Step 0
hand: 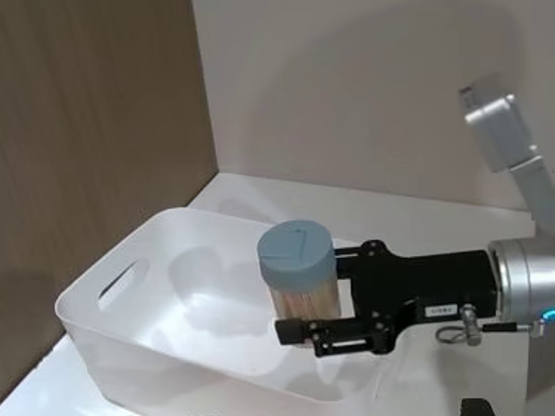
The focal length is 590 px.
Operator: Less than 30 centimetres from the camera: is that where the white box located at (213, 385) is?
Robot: no
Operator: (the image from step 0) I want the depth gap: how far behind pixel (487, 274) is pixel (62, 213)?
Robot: about 26.3 centimetres
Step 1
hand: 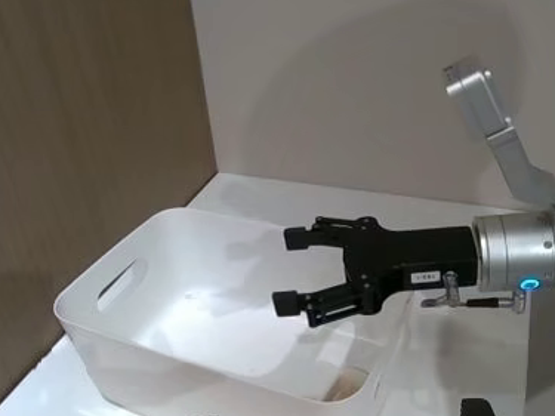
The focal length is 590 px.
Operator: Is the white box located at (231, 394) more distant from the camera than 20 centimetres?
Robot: yes
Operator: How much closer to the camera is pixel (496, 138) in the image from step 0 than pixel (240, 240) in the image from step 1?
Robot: 32.9 centimetres
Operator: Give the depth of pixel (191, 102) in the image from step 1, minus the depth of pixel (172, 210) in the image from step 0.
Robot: 20.7 centimetres
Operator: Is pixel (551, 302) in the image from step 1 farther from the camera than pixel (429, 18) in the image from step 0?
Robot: yes
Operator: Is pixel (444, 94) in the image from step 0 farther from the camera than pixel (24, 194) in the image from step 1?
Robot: yes
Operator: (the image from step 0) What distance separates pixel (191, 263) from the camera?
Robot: about 68.1 centimetres
